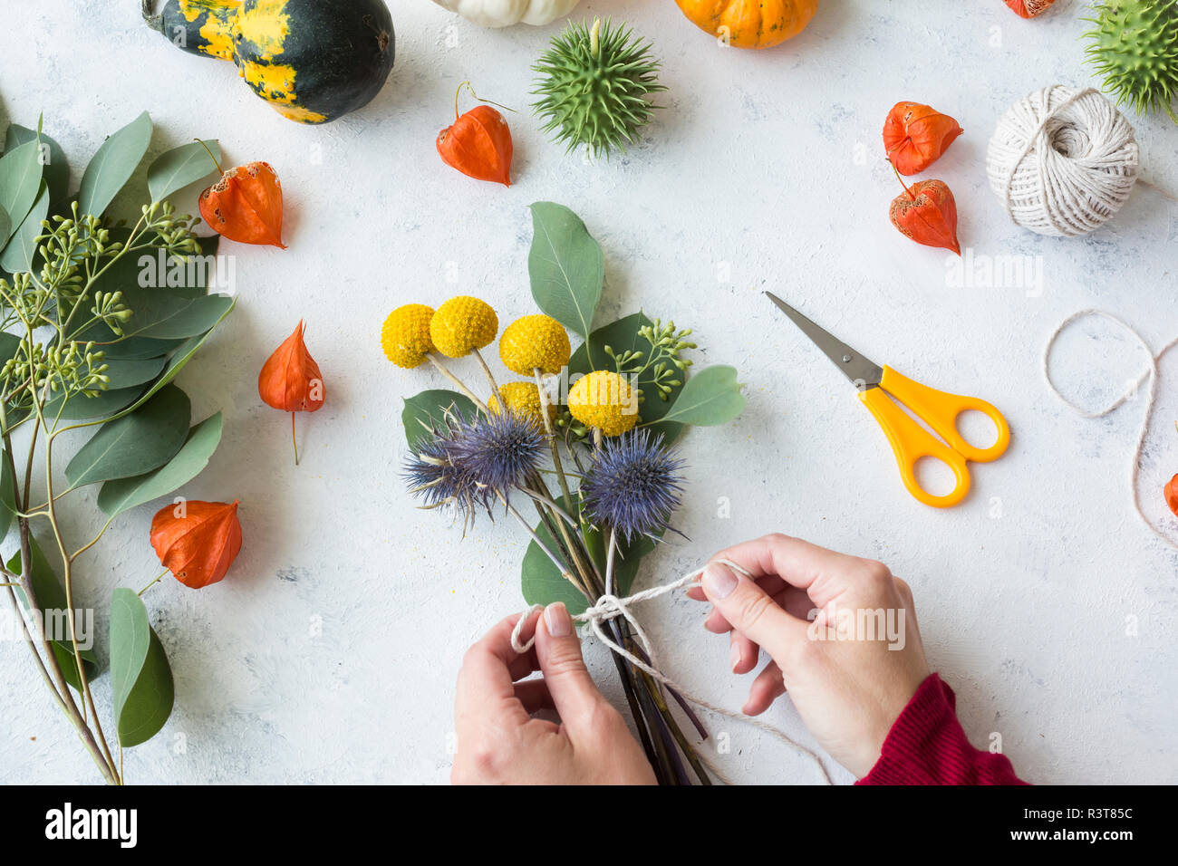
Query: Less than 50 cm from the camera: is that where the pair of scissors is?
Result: no
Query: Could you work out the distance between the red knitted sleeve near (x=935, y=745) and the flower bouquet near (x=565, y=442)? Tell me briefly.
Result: I'd say 25.0 cm.
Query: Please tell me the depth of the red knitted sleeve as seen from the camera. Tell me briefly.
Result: 53.2 cm or so.
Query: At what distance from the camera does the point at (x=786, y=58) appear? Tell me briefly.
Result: Somewhere near 63.6 cm.
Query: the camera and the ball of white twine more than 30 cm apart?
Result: yes
